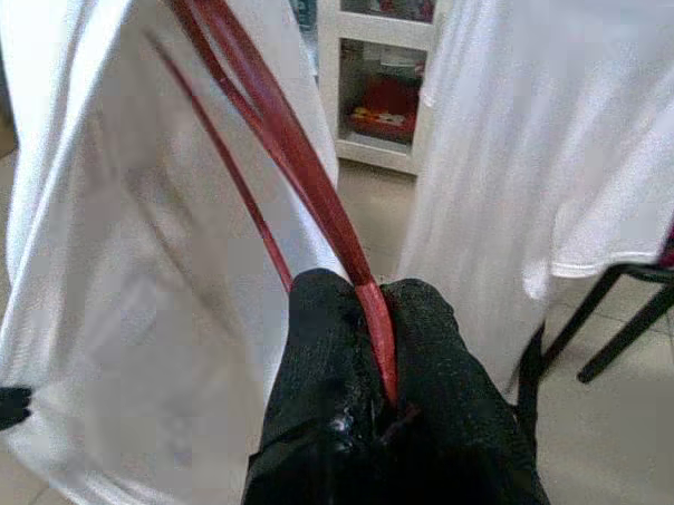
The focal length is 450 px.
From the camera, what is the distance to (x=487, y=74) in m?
0.602

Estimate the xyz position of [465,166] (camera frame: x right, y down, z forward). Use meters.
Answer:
(0.199, -0.133, 0.693)

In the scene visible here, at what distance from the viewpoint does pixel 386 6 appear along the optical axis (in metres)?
1.085

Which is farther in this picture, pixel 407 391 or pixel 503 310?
pixel 503 310

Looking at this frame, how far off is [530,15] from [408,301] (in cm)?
55.8

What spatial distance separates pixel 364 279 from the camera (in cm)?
8.1

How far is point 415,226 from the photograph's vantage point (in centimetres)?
82.6

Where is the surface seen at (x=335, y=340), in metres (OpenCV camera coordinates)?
(0.000, 0.013, 0.068)

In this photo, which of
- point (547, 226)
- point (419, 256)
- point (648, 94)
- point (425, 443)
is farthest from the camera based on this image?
point (419, 256)

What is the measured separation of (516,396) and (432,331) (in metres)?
0.944

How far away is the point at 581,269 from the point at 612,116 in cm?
16.4

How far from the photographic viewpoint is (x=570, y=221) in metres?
0.517

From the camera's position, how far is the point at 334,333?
0.229 ft

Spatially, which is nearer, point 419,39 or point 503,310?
point 503,310

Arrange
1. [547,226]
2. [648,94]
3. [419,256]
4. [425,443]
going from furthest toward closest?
1. [419,256]
2. [547,226]
3. [648,94]
4. [425,443]

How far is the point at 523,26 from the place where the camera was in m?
0.528

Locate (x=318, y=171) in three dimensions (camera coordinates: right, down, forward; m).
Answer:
(-0.003, -0.014, 0.075)

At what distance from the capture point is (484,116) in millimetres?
629

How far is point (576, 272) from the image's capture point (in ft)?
1.661

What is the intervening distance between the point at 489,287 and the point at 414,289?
0.688 m

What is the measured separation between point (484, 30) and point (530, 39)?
3.05 inches

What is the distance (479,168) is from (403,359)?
651 mm

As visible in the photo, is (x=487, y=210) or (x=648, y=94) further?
(x=487, y=210)
